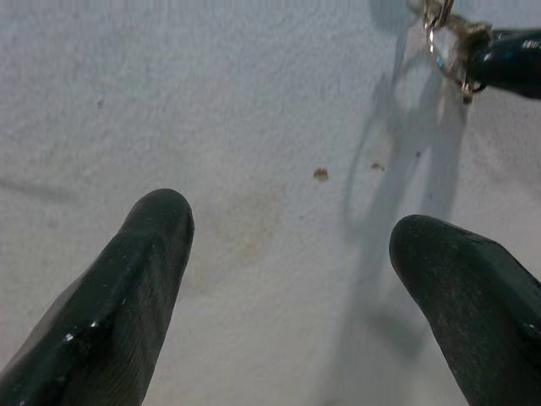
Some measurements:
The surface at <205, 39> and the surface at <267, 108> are 0.037 m apart.
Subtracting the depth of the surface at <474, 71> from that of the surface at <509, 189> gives 0.057 m.
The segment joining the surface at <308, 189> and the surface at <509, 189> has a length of 0.142 m.
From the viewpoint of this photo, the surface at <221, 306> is 0.189 m away.
